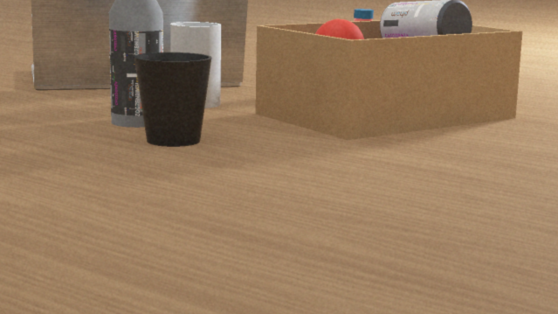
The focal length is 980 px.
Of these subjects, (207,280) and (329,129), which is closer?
(207,280)

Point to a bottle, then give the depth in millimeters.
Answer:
(131, 39), 1213 millimeters

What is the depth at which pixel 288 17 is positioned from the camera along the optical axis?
290.4 centimetres

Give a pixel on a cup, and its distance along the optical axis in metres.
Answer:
(173, 96), 1.111 metres

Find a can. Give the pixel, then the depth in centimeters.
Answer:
(425,18), 131.2 centimeters

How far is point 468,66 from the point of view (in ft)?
4.218

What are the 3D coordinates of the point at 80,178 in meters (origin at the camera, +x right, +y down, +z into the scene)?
(-0.197, 0.022, 0.978)

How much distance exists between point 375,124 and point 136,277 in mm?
567

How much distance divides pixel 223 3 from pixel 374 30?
0.243 meters

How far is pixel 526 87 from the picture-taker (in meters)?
1.639

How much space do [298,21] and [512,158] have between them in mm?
1716

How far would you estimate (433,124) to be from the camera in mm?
1269

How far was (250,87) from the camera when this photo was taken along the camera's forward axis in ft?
5.188

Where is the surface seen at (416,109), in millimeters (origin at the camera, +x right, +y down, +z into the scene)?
(174, -60, 1246)

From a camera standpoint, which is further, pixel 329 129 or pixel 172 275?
pixel 329 129

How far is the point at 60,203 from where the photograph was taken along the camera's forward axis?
89.0 centimetres

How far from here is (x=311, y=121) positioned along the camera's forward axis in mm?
1245

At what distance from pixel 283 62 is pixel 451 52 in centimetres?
21.7

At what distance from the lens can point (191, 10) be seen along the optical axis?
150.6cm
